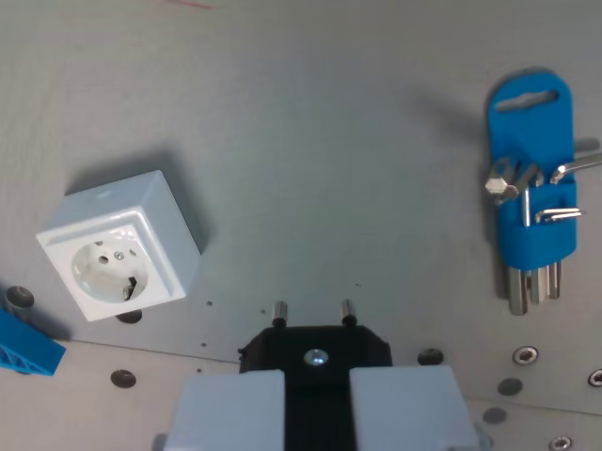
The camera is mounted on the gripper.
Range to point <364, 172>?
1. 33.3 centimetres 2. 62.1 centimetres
1
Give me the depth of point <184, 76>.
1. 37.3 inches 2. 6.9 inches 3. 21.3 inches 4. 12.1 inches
4
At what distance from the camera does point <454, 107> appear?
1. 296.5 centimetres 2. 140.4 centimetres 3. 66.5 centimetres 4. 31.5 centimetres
4
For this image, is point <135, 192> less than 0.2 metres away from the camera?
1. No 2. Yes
1
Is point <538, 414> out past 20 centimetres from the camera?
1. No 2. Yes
2
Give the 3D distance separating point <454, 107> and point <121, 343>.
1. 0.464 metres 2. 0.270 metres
2
